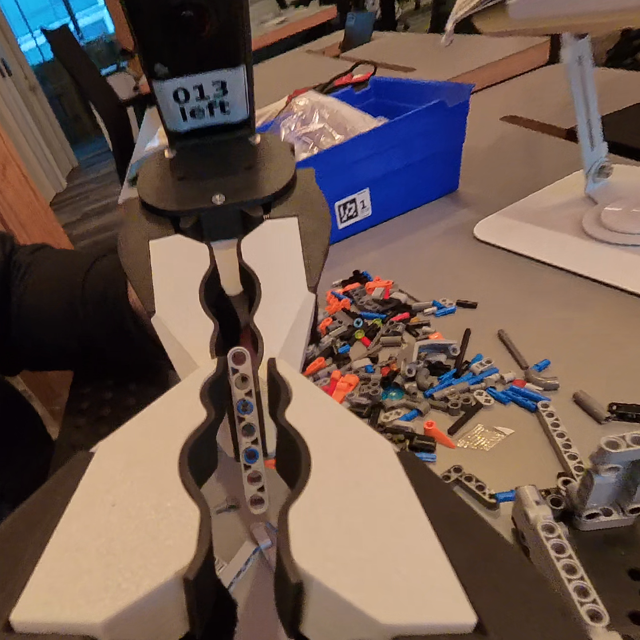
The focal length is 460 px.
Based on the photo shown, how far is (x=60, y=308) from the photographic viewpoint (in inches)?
14.48

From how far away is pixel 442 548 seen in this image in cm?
7.2

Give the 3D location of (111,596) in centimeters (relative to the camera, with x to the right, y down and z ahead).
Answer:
(-3.0, 4.0, 5.6)

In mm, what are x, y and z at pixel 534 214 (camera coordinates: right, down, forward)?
(195, -89, 506)

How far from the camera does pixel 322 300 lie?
47.0 centimetres

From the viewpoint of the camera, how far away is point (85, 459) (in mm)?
81

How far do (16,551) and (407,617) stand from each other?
0.196 ft

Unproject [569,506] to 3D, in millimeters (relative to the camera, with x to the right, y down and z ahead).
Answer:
(108, 85, 211)

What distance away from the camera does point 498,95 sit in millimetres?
856

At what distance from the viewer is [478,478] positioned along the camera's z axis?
263 mm

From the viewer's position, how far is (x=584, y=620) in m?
0.153

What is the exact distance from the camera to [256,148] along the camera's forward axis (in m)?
0.231

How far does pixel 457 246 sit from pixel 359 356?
182 millimetres

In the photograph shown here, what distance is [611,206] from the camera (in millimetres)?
467
